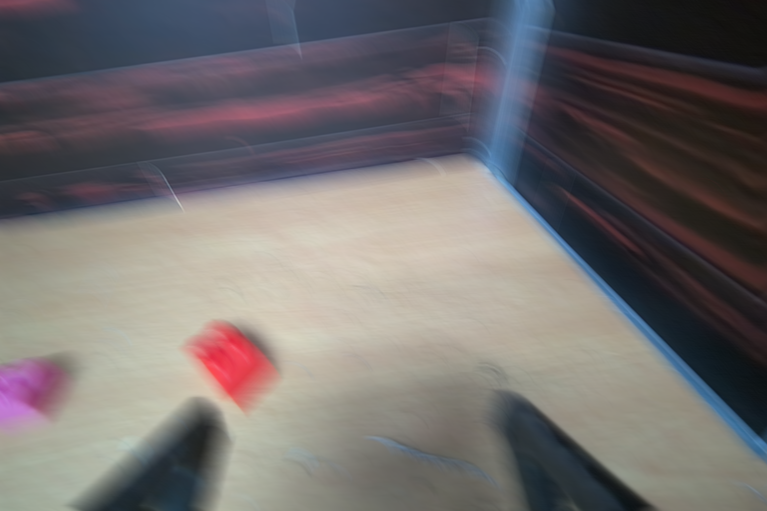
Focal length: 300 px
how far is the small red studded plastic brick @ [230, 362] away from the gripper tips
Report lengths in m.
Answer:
approx. 0.146 meters
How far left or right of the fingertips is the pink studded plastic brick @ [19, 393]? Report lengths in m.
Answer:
0.234 meters left
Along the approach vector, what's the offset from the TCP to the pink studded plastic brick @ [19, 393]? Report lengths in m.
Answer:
approx. 0.077 meters
